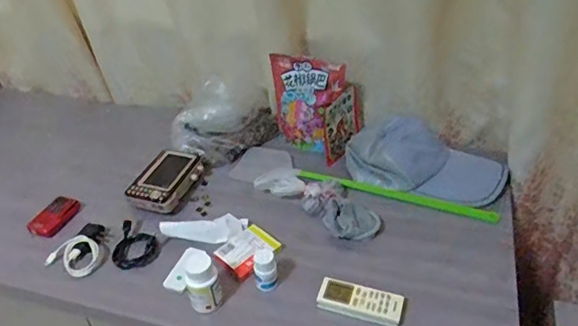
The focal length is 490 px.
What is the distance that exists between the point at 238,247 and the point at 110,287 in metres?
0.214

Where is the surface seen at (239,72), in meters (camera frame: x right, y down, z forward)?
(-0.102, -0.188, 1.008)

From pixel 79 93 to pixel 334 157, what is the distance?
2.243ft

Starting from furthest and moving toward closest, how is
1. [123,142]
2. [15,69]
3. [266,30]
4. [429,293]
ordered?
1. [15,69]
2. [123,142]
3. [266,30]
4. [429,293]

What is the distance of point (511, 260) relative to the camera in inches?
30.42

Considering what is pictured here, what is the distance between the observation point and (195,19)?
974mm

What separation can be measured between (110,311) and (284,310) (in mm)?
273

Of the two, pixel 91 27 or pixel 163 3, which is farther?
pixel 91 27

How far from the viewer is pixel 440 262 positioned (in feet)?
2.549

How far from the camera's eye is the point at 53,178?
96.4cm

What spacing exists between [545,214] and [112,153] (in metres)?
0.869

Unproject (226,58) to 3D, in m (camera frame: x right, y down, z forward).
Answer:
(-0.129, -0.216, 1.001)

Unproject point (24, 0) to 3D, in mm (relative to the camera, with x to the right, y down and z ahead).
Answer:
(-587, -361, 1080)

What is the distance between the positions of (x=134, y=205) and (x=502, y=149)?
72.2 cm

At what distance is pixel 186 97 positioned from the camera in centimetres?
112.5

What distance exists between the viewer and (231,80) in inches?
40.73

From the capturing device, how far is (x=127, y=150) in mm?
996

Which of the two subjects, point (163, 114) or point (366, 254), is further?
point (163, 114)

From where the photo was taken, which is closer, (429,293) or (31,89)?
(429,293)

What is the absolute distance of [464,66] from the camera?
0.913 metres

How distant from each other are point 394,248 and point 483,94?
0.369 meters

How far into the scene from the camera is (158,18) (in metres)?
1.014

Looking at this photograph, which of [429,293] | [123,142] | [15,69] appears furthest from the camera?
[15,69]
